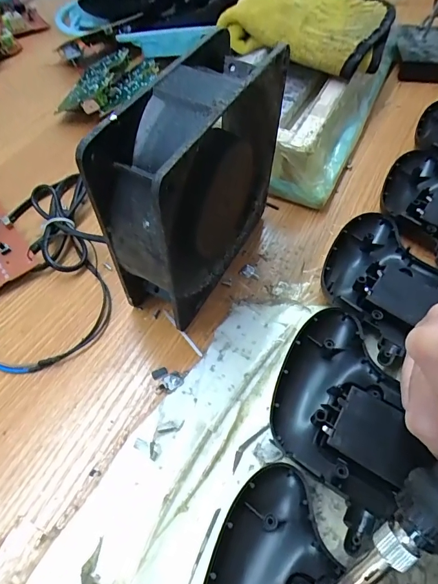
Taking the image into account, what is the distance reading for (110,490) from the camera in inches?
7.32

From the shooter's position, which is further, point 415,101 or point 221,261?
point 415,101

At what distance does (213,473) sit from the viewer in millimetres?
191

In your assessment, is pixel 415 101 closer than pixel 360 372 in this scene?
No

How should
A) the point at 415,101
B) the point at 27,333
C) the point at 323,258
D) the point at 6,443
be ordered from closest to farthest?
the point at 6,443 < the point at 27,333 < the point at 323,258 < the point at 415,101

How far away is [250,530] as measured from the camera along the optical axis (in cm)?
17.3

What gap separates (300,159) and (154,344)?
164mm

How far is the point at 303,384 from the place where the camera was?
0.208 meters

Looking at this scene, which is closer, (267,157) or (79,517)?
(79,517)

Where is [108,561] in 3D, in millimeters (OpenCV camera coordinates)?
(-50, 121, 170)

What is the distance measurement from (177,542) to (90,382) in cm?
9.4

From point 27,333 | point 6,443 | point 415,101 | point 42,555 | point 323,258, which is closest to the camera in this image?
point 42,555

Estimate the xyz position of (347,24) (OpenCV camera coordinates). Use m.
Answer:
(0.116, -0.242, 0.345)

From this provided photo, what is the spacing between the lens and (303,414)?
202 millimetres

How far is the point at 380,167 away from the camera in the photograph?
12.95 inches

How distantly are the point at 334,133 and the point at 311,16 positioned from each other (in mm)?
130

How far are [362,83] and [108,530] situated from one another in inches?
15.80

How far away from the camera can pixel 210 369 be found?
0.220m

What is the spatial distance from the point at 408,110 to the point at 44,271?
14.64 inches

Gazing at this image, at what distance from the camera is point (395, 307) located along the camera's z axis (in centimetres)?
23.0

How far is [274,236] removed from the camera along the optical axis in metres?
0.281

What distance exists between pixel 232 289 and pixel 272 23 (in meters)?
0.245

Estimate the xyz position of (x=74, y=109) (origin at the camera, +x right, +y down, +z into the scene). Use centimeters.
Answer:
(-13.0, -16.4, 34.3)
